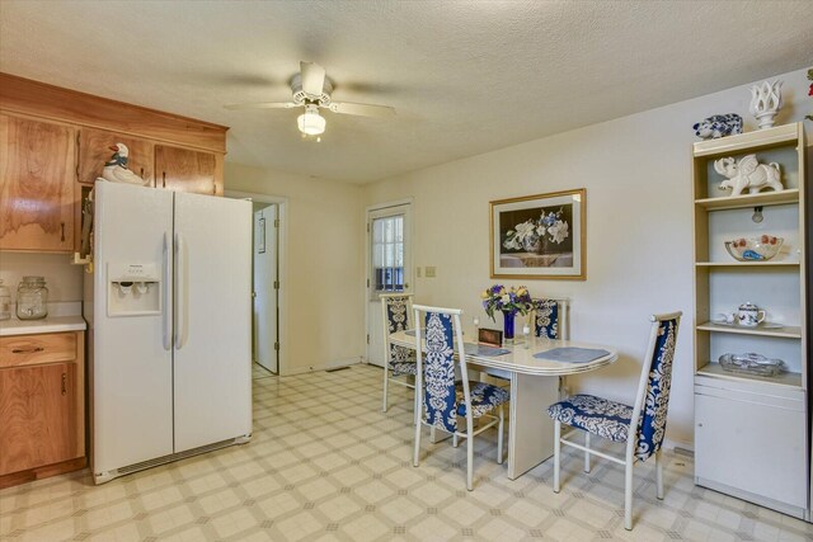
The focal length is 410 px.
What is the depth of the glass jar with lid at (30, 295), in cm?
270.9
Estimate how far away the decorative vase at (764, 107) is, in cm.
222.1
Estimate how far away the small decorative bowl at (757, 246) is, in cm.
229.0
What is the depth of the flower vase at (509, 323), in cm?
287.2
